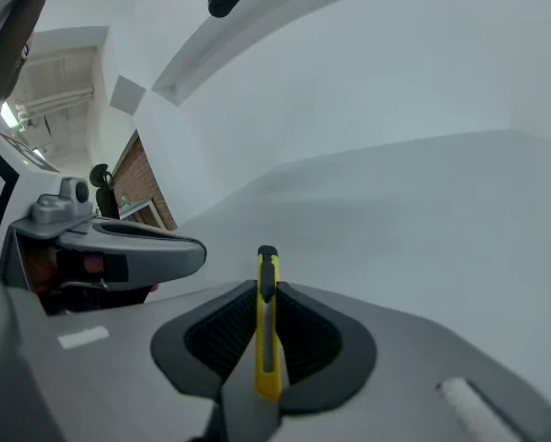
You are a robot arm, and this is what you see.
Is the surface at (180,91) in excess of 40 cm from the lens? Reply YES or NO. YES
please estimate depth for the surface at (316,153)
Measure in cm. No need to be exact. 71
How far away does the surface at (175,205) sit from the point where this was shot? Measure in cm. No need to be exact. 130
